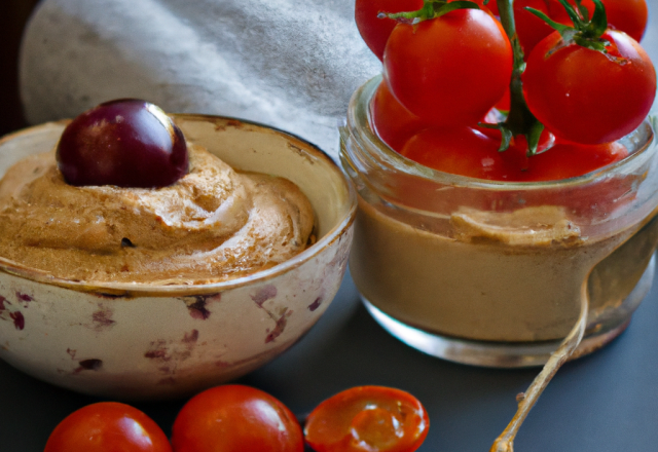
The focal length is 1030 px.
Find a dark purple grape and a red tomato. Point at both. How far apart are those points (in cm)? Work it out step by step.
Dark purple grape: pixel (122, 147), depth ~ 23.4 cm
Red tomato: pixel (449, 66), depth ~ 22.2 cm
Difference across the image ~ 7.5 cm
Depth difference = 23.4 - 22.2 = 1.2 cm
Total distance = sqrt(difference across the image**2 + depth difference**2) = sqrt(7.5**2 + 1.2**2) = 7.6 cm
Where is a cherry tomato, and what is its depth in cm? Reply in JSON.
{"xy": [589, 87], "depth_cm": 21.9}
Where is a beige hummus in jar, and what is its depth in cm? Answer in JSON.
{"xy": [494, 271], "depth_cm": 23.3}
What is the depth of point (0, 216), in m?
0.23
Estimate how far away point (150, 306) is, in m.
0.21
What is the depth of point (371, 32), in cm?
24.3
